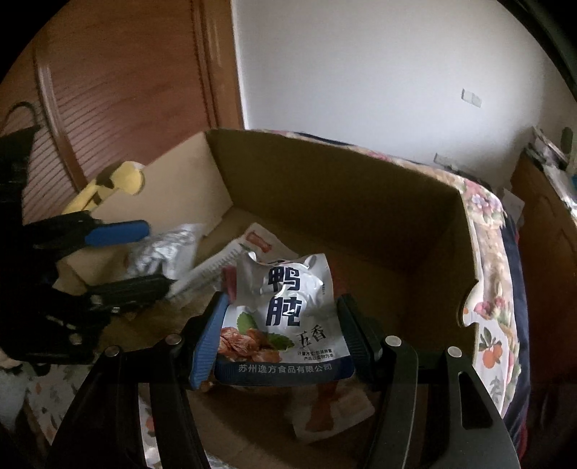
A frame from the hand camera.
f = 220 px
> How far is the yellow soft toy @ (123, 177) located from the point at (371, 194)? Tell me briefly.
My estimate is 60.5 centimetres.
> Measure how far the red label @ (256, 242) and the open cardboard box @ (343, 202) are from each other. Tell me briefly.
About 11.5 centimetres, straight-line.
> In this picture, how far from the camera is the silver snack pouch @ (173, 245)? Tell me briefly.
I'd say 13.4 centimetres.
> Is it the case that the red label @ (256, 242) lies farther from the camera than the yellow soft toy @ (123, 177)?
Nope.
> Tell me the distance from the viewpoint to the open cardboard box @ (343, 202). Tell me briefly.
23.6 centimetres.
> Is the distance from the camera to the point at (371, 194) greater than the distance to the point at (207, 61)?
Nope.
> Looking at this photo, what's the depth of the point at (266, 286)? Tell me briefly.
Close to 11.8 centimetres.
